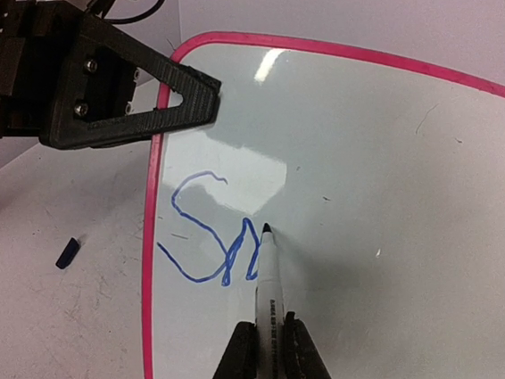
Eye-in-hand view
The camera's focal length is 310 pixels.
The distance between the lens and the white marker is 9.4 centimeters.
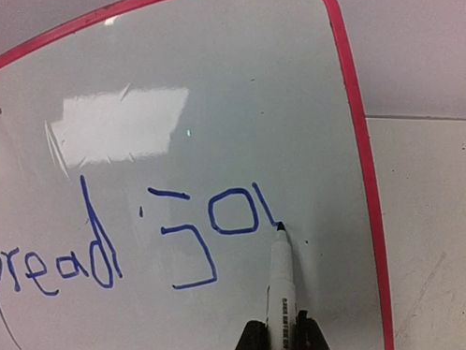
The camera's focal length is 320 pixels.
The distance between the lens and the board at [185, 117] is 12.5 centimeters.
